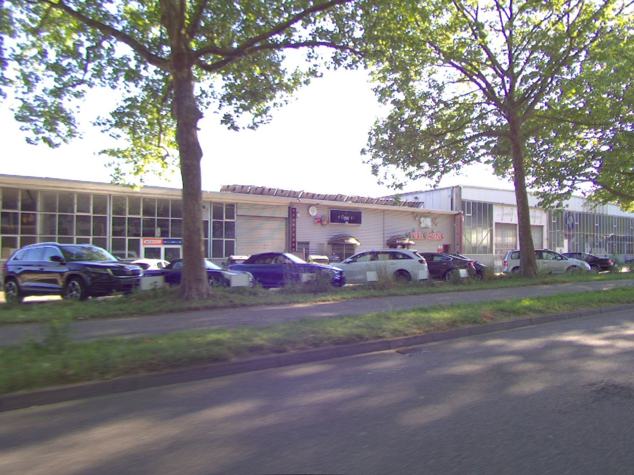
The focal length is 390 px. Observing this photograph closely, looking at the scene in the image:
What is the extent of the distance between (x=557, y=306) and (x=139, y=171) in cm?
1409

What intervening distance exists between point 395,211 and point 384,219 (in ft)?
4.65

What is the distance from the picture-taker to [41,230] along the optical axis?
19.7 meters

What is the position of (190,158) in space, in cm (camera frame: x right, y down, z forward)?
(-293, -177, 897)

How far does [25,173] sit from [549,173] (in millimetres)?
29229

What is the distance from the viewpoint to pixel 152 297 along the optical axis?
26.9 feet

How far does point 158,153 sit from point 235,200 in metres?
9.72

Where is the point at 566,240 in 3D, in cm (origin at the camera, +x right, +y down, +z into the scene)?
(2968, 40, 4744)

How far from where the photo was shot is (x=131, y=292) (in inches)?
341

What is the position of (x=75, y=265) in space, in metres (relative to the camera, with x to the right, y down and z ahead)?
(-6.30, 0.71, 9.98)

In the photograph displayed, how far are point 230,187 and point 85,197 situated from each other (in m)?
9.10

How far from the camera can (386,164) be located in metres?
17.5

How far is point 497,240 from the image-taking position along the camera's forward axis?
40.8 m

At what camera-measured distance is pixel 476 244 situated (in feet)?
126

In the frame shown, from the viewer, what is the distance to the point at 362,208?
30752 millimetres

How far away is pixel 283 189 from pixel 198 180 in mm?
19098

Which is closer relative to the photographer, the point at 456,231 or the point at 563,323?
the point at 563,323

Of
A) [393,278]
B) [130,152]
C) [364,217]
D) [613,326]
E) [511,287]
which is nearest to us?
[613,326]

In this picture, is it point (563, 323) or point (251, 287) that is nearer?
point (563, 323)

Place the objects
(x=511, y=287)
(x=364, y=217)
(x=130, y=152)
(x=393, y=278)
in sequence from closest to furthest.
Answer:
(x=511, y=287), (x=393, y=278), (x=130, y=152), (x=364, y=217)

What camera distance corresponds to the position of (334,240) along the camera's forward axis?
29.2 m

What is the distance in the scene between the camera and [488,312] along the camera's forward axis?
8.05m
